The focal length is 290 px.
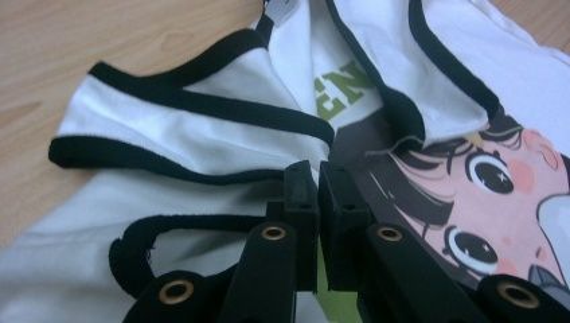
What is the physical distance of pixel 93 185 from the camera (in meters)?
0.102

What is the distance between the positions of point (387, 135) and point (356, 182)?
0.034m

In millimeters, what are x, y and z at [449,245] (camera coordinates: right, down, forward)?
(71, 36, 126)

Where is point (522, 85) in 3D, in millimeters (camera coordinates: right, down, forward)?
(153, -49, 186)

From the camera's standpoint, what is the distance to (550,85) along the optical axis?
19.0 cm

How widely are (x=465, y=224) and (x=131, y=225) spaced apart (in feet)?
0.451

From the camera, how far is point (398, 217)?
0.127 m

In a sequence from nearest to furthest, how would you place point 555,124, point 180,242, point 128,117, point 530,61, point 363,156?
point 180,242
point 128,117
point 363,156
point 555,124
point 530,61

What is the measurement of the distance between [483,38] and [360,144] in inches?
5.61

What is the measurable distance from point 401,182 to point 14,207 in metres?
0.160

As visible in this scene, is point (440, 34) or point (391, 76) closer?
point (391, 76)

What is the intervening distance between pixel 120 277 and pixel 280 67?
0.113 meters

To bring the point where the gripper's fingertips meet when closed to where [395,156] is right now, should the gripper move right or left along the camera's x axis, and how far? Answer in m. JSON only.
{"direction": "right", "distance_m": 0.045}

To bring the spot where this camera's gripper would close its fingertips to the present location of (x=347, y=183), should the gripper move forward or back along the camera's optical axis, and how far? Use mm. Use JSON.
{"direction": "back", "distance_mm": 29}

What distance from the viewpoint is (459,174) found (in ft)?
0.476

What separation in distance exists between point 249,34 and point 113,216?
9.6 cm

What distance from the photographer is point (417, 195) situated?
0.134 meters

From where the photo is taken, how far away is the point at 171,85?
4.98 inches

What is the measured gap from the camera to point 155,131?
11.3 centimetres

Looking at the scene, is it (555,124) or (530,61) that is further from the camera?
(530,61)

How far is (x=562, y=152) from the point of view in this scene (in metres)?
0.163

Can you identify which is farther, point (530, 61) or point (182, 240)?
point (530, 61)

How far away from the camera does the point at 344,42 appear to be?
179 millimetres

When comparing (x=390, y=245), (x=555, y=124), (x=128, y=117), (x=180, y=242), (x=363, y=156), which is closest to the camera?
(x=390, y=245)

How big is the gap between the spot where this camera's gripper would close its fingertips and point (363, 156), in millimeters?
40

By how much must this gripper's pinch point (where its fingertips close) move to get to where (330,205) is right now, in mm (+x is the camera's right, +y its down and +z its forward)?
(3, 4, -35)

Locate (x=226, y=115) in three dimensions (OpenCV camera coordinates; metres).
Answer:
(-0.023, -0.019, 0.117)
